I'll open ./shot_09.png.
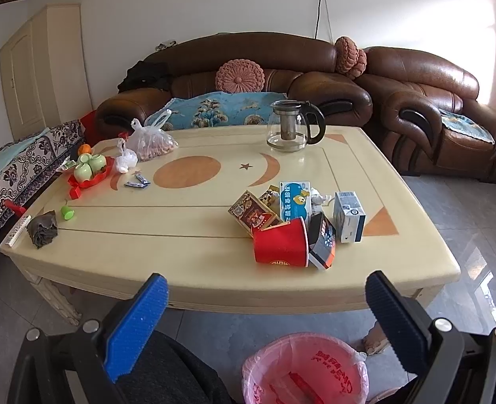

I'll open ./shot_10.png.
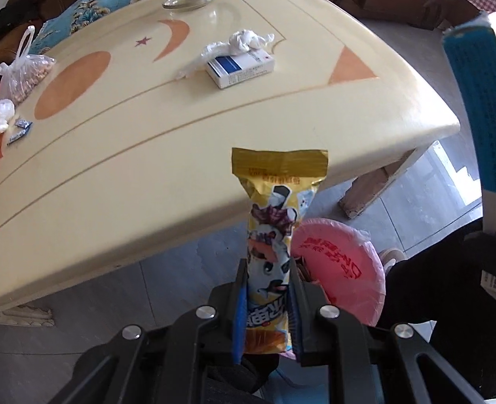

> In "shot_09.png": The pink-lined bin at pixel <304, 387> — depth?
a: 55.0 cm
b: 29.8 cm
a
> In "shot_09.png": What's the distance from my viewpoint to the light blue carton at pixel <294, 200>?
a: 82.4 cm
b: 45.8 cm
b
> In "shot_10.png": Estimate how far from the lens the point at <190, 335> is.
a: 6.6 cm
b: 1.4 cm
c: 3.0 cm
a
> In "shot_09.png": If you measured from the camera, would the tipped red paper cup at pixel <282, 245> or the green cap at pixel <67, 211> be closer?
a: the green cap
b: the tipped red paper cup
b
